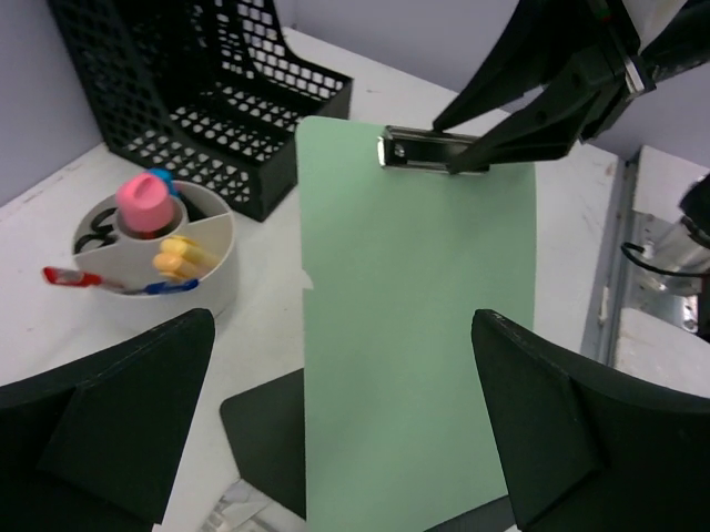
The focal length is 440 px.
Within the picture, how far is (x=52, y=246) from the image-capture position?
500 millimetres

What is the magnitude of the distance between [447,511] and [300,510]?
0.125 metres

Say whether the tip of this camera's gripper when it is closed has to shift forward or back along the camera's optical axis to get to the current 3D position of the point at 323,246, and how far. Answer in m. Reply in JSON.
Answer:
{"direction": "forward", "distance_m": 0.116}

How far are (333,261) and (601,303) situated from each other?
43.8 cm

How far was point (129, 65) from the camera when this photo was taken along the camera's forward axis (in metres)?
0.464

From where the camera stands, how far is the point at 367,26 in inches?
33.78

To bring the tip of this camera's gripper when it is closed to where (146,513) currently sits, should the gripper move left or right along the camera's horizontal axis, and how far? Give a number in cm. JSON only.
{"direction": "left", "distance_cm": 4.6}

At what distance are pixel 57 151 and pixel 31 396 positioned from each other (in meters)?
0.614

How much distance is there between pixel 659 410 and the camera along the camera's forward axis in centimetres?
6.1

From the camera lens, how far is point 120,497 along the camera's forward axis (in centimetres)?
9.4

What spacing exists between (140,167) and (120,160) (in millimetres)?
34

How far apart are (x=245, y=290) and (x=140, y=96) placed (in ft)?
0.832

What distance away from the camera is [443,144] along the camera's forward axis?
299 mm

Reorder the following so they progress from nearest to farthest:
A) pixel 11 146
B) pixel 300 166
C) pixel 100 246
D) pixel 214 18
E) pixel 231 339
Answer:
pixel 300 166 < pixel 100 246 < pixel 231 339 < pixel 11 146 < pixel 214 18

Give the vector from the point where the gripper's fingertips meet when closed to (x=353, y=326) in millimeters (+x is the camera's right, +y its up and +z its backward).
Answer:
(3, -19, -129)

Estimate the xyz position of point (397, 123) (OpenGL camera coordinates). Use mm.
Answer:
(67, 250, -731)

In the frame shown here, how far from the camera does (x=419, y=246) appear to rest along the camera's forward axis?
30.0 centimetres

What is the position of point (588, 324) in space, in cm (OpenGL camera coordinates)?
(28.4, -6.5, -53.0)

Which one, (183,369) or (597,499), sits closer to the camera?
(597,499)

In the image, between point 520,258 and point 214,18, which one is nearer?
point 520,258

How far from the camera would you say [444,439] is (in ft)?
1.071

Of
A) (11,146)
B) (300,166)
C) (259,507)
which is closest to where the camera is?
(300,166)

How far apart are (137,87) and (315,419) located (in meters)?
0.429

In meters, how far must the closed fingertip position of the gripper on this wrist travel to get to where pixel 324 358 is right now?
0.127

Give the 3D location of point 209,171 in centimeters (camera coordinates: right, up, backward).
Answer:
(-18.5, 12.5, -53.8)

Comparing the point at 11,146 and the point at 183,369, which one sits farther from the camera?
the point at 11,146

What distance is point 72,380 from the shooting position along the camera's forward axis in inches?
3.37
